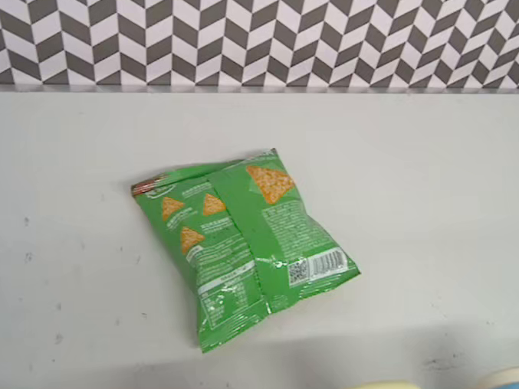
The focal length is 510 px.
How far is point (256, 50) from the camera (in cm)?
52.8
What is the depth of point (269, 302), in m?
0.368
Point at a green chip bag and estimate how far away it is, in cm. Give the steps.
Position in the image: (256, 258)
Opposite edges: (207, 164), (280, 310)
Apparent span = sqrt((280 - 207)**2 + (310 - 164)**2) = 163 px
Real span ~ 12.2 cm
Distance from the camera = focal length * real span / apparent span = 510 * 12.2 / 163 = 38.2 cm
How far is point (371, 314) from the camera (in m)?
0.402
